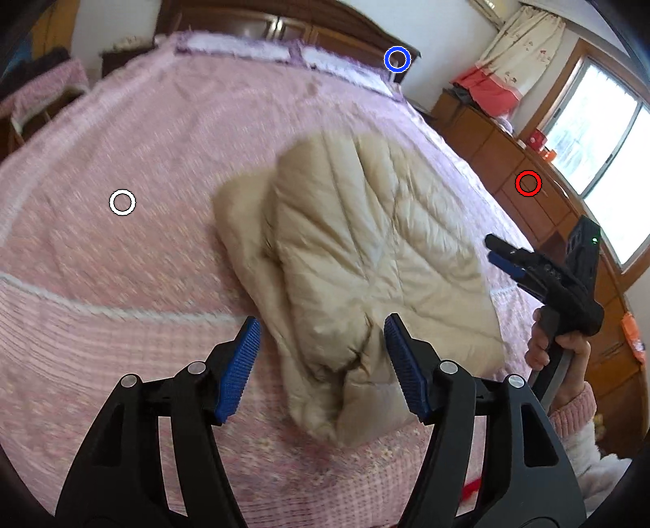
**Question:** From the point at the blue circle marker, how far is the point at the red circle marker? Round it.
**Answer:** 1.42 m

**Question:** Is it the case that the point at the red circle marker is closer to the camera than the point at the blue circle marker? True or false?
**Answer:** True

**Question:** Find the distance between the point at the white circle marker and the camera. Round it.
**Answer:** 0.22 m

